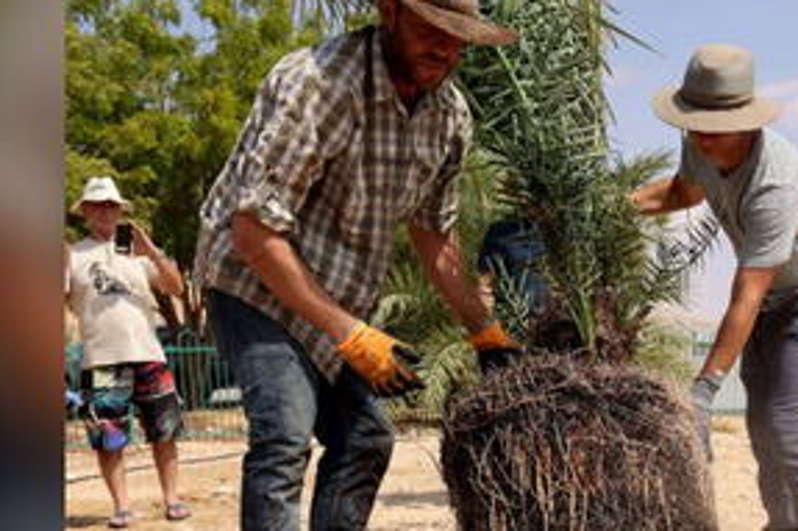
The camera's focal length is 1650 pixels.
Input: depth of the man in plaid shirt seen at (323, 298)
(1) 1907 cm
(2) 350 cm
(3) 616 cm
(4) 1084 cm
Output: (2)
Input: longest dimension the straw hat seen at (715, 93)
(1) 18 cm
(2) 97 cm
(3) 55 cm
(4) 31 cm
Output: (4)
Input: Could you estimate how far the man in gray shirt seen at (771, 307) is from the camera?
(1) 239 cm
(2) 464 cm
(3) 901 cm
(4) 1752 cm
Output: (2)
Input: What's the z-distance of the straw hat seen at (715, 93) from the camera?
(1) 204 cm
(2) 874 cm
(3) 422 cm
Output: (3)
